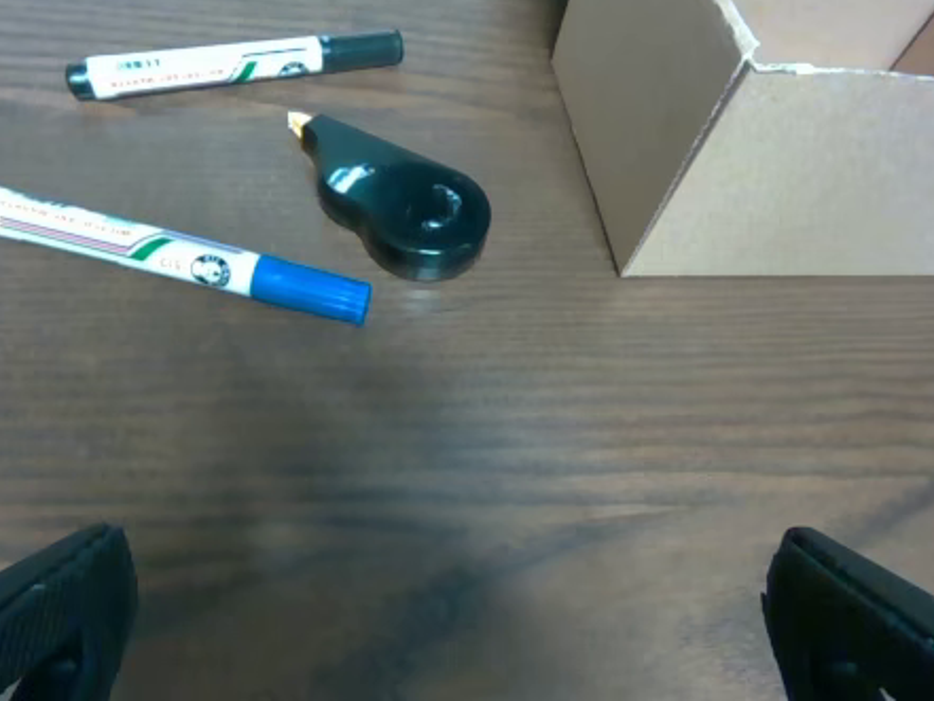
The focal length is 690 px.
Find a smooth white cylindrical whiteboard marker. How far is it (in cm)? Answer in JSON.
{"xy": [109, 77], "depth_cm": 26.9}
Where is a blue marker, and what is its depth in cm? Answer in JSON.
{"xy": [56, 225], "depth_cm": 22.5}
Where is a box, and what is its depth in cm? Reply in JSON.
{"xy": [843, 100], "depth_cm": 19.6}
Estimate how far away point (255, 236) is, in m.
0.252
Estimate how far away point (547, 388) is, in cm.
23.5
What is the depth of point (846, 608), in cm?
7.7
